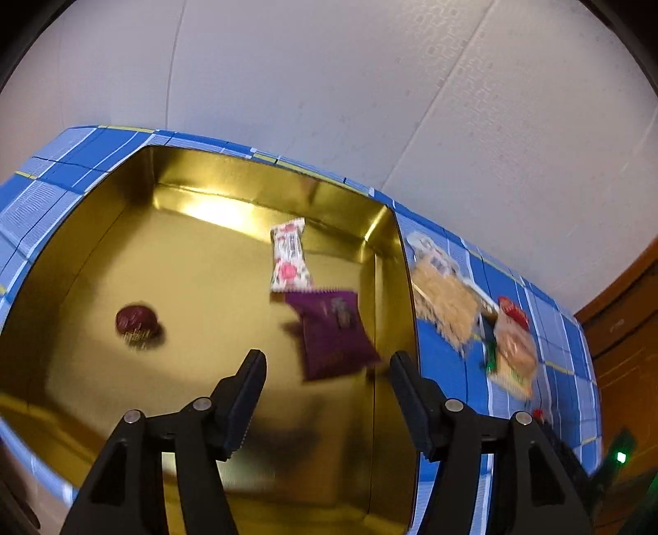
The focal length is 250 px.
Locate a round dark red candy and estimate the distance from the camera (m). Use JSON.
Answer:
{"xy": [136, 321], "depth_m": 0.129}

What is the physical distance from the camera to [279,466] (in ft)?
0.423

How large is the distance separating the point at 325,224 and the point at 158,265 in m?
0.169

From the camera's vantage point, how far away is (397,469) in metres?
0.116

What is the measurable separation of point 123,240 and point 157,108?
28.7 centimetres

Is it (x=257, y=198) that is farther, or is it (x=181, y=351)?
(x=257, y=198)

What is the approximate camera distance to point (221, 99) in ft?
0.898

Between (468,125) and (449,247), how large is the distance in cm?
18.6

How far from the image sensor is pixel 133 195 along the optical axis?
7.67 inches

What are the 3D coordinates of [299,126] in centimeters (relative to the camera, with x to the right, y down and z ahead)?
(-3.8, -22.6, 30.9)

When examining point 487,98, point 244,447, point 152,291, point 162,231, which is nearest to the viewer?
point 244,447

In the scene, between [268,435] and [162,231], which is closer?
[268,435]

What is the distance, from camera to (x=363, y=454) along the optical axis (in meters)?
0.148

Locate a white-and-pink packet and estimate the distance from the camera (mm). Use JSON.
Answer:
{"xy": [290, 257], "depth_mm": 200}

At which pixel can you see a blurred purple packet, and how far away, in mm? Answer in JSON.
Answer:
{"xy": [333, 333], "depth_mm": 157}

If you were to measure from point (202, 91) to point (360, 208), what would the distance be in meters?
0.305

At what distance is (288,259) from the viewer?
0.653ft

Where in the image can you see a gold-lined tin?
(103, 247)

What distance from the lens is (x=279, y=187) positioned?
233 mm

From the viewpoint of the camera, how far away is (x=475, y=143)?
277 mm

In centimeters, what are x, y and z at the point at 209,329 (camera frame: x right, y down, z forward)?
(-8.4, 3.2, 16.5)
